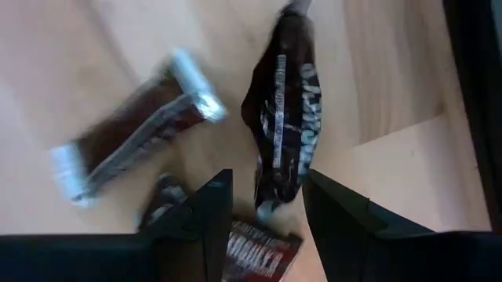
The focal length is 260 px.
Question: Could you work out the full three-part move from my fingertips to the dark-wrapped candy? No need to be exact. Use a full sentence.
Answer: Reaching the dark-wrapped candy means the fingers travel 0 cm to the right, 3 cm up and 0 cm back.

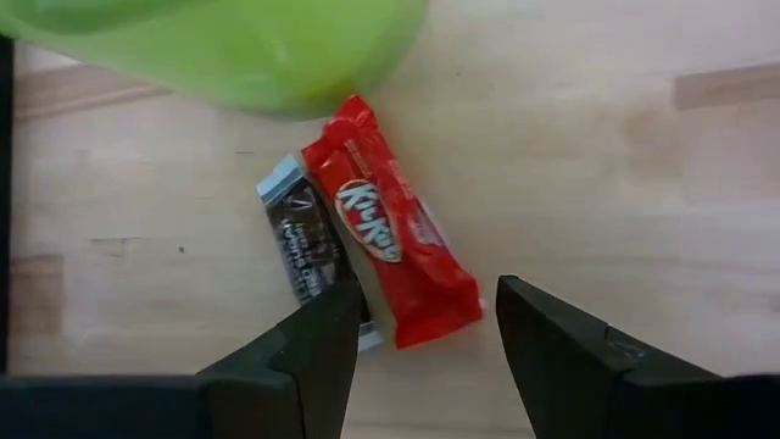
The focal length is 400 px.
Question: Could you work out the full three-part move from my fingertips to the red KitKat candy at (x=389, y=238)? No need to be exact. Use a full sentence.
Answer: Reaching the red KitKat candy at (x=389, y=238) means the fingers travel 1 cm to the left, 0 cm up and 3 cm forward.

